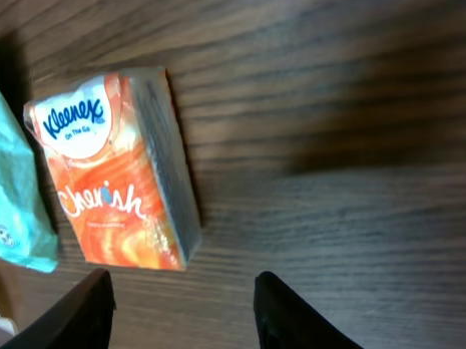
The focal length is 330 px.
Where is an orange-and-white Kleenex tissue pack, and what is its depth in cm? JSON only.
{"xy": [103, 126], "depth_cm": 10.8}
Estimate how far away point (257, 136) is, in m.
0.118
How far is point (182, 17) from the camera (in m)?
0.112
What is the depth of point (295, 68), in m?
0.104
